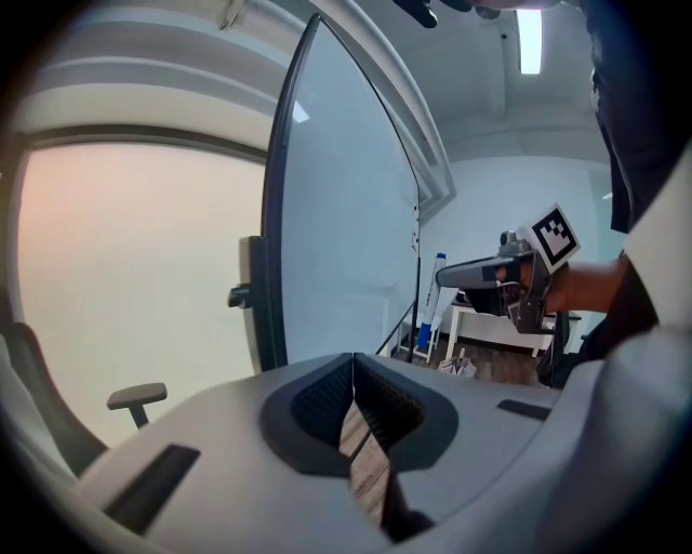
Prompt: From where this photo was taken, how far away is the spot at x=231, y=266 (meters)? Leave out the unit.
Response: 0.795

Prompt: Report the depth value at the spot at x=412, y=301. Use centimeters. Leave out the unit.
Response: 108.9

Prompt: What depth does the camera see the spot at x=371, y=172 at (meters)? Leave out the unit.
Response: 0.376

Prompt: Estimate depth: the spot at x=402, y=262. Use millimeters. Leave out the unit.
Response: 725

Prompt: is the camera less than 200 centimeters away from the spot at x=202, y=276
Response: yes

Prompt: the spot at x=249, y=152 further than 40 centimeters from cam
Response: yes

